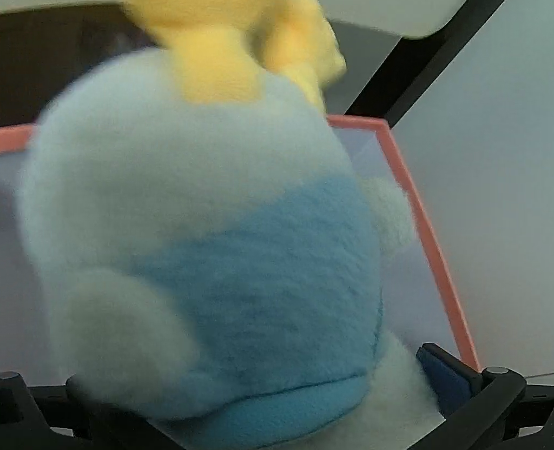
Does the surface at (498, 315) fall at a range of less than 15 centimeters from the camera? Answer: No
